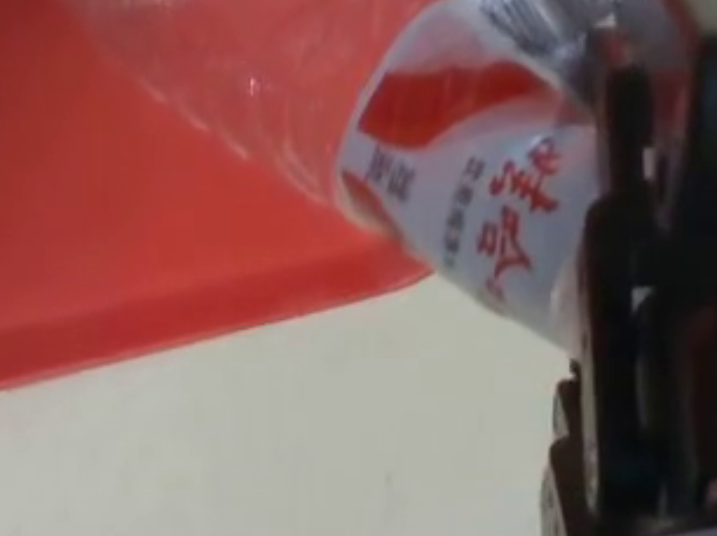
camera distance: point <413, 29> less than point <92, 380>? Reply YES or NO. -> YES.
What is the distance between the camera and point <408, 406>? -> Point <408, 406> has a depth from the camera of 51.7 cm.
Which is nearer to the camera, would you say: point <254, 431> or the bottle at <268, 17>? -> Point <254, 431> and the bottle at <268, 17> differ in depth, and the closer of them is the bottle at <268, 17>.
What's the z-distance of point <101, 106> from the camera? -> The picture puts point <101, 106> at a depth of 36.5 cm.
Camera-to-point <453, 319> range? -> Point <453, 319> appears at a camera distance of 50.7 cm.
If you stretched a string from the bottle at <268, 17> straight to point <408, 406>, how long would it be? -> The actual distance between the bottle at <268, 17> and point <408, 406> is close to 27.7 cm.
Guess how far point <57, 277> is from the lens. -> Judging by eye, point <57, 277> is 38.5 cm from the camera.
